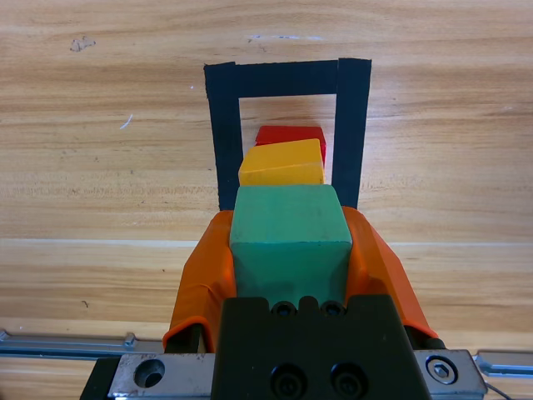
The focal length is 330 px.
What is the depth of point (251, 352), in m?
0.067
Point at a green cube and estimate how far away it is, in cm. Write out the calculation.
Position in the image: (289, 237)
Endpoints: (230, 245), (351, 245)
Size in pixels = 351 - 230 = 121 px
Real size ≈ 4.0 cm
Depth = focal length · real size / size in pixels = 330 · 4.0 / 121 = 10.9 cm
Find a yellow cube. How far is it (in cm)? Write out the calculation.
Position in the image: (289, 162)
Endpoints: (242, 164), (322, 161)
Size in pixels = √((322 - 242)² + (164 - 161)²) = 80 px
Real size ≈ 3.7 cm
Depth = focal length · real size / size in pixels = 330 · 3.7 / 80 = 15.3 cm
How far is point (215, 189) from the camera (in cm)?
24.2
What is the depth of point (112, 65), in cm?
20.8
